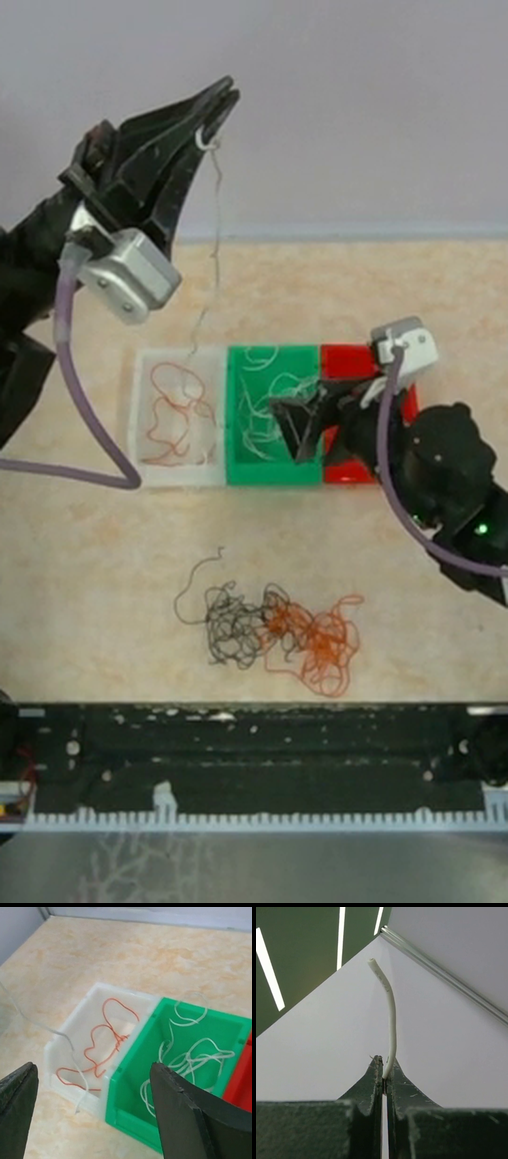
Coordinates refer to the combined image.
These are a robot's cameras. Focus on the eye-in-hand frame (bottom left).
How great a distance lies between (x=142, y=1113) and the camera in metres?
0.38

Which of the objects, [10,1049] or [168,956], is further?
[168,956]

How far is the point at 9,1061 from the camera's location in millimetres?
505

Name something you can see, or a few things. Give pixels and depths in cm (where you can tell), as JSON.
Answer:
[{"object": "white bin", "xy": [56, 1053], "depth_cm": 40.8}, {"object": "hanging white cable", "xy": [0, 984]}, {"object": "green bin", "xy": [132, 1114]}]

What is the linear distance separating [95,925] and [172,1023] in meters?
0.44

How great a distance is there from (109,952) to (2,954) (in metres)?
0.35

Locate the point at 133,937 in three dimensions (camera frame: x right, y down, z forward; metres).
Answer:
(0.015, -0.217, 0.633)

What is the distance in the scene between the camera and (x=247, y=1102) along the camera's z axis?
358 millimetres

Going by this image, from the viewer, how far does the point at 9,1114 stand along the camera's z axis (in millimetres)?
98

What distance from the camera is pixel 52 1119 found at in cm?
41.4

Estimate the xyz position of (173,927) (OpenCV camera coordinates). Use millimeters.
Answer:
(102, -230, 614)

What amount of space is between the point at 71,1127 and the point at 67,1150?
0.105 ft

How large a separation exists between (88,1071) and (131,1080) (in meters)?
0.10

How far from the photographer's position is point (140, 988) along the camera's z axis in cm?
52.8

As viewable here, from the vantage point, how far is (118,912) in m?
0.70

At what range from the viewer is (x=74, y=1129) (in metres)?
0.40

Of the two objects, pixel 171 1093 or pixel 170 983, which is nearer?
pixel 171 1093

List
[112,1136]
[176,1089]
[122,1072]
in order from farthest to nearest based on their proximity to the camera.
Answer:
[112,1136] → [122,1072] → [176,1089]
